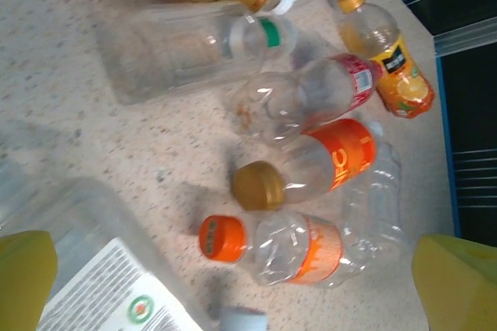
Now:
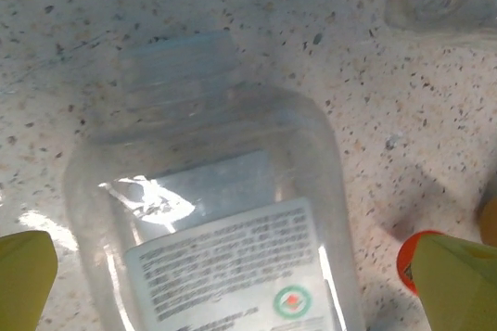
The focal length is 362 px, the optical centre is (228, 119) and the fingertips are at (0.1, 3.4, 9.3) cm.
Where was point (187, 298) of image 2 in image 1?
out of view
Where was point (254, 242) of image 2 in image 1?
[96, 286]
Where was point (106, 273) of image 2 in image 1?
out of view
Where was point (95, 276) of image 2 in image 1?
out of view
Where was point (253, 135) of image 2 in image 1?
[62, 220]
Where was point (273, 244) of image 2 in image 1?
[110, 279]
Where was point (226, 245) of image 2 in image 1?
[78, 300]
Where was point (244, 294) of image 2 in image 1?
[106, 325]
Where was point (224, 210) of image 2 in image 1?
[65, 279]
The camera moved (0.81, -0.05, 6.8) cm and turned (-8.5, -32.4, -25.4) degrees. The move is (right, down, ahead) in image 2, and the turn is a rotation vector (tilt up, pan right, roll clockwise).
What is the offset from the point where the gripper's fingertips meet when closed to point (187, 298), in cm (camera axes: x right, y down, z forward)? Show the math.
In image 1: out of view, so can't triangulate
Depth by eye ≈ 11.3 cm
Right of the camera = (x - centre x) · depth / focal length = (187 - 228) · 11.3 / 362 = -1.3 cm
Down from the camera = (y - centre y) · depth / focal length = (298 - 119) · 11.3 / 362 = 5.6 cm
From the fingertips = (right, down, depth) - fingertips = (-1.3, 5.6, 11.3) - (0.1, 3.4, 9.3) = (-1.4, 2.2, 2.0) cm
Between the fingers? no
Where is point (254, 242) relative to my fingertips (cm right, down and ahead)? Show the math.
In image 1: (96, 286)
Lens distortion: small
Without the rotation = (96, 286) rotated by (8.5, 32.4, 25.4) degrees = (262, 194)
Shift in y = 194 - 242 = -48 px
Pixels from centre = 194 - 119 = 75 px
Depth = (focal length · move down - pixels from centre · move ahead) / shift = (362 · (-0.05) - 75 · 6.8) / (-48) = (-18.1 - 510) / (-48) = -528.1 / (-48) = 11.0 cm
Right of the camera = (x - centre x) · depth / focal length = (254 - 228) · 11.0 / 362 = 0.8 cm
Down from the camera = (y - centre y) · depth / focal length = (242 - 119) · 11.0 / 362 = 3.7 cm
From the fingertips = (right, down, depth) - fingertips = (0.8, 3.7, 11.0) - (0.1, 3.4, 9.3) = (0.7, 0.3, 1.7) cm
Between the fingers? maybe
